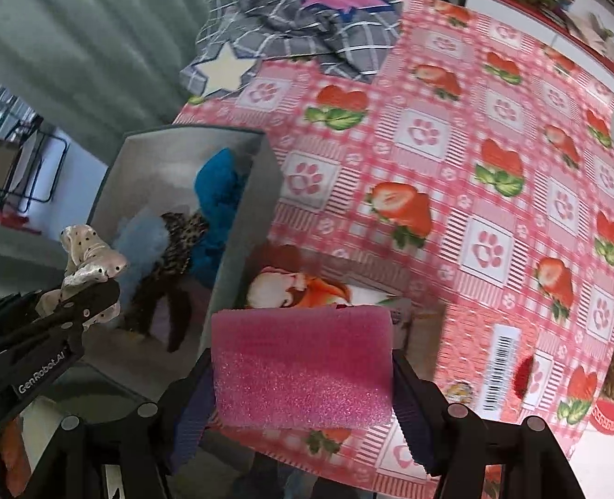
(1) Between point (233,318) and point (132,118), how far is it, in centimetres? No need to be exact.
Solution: 91
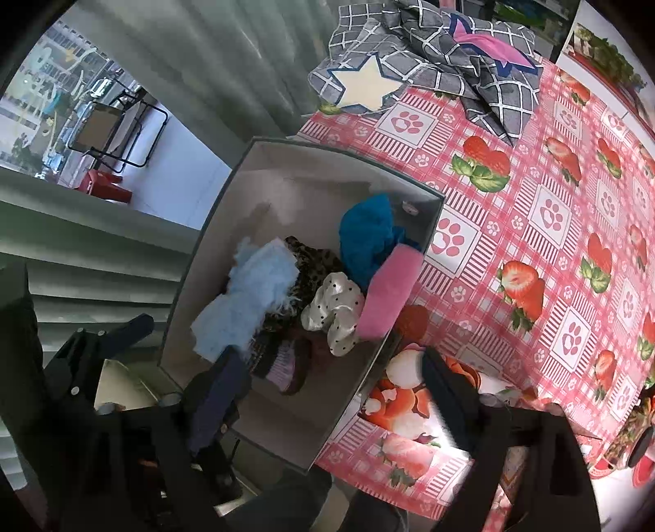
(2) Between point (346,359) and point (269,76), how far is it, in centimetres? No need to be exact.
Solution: 84
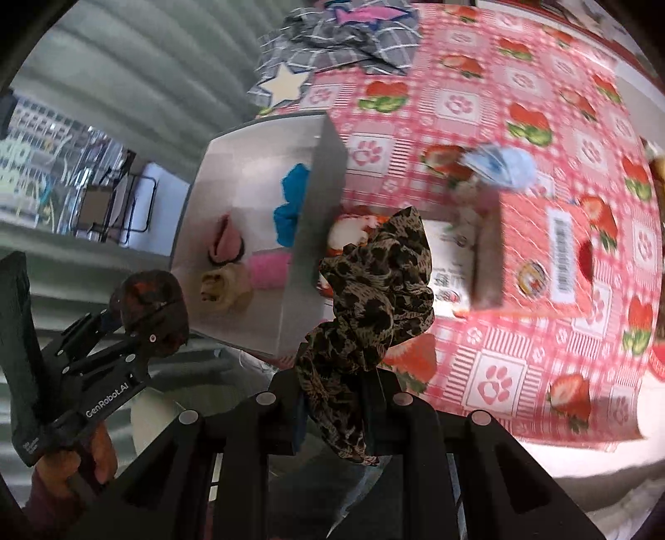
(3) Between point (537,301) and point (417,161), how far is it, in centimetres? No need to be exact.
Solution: 26
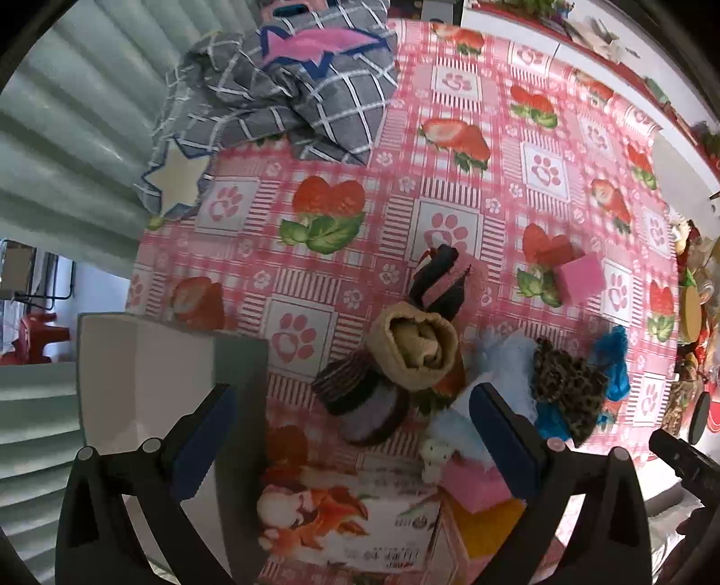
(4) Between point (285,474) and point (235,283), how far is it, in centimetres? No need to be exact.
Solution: 19
